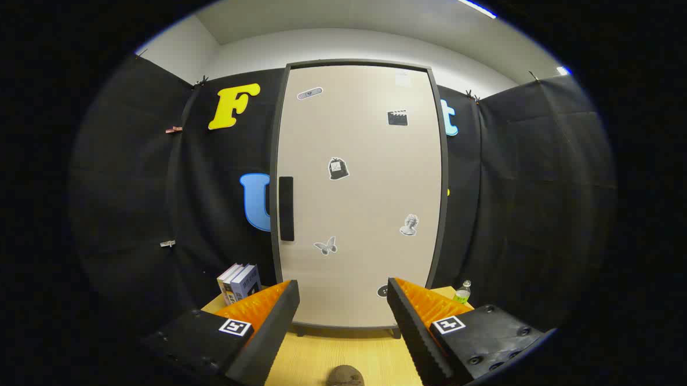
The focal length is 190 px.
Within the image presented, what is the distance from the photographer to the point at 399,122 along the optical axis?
0.349m

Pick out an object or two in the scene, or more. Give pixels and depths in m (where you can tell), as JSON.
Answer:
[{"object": "small tan suede shoe", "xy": [345, 382]}, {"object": "black vertical handle", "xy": [286, 208], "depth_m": 0.361}, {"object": "small clear bottle", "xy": [462, 292]}, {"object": "pale yellow wood-grain worktop", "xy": [311, 362]}, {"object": "tall beige shoe cabinet", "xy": [360, 217], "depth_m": 0.361}]

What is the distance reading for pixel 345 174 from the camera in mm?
359

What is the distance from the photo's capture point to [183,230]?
72.2 cm

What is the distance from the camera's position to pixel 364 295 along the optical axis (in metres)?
0.379

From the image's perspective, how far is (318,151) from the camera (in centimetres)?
36.0

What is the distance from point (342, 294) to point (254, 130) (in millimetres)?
843

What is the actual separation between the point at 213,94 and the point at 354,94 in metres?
0.946

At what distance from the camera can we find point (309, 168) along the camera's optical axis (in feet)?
1.187

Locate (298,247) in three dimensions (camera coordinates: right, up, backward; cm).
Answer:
(-9.5, -13.0, -37.4)

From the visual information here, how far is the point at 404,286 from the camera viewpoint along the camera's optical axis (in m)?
0.118

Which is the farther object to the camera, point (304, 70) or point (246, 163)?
point (246, 163)

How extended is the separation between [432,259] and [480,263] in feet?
2.690

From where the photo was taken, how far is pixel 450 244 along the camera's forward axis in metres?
0.922

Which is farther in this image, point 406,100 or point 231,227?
point 231,227

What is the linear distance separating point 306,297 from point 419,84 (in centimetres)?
63.6

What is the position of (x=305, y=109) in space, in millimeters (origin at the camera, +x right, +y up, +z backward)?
(-80, 203, -359)
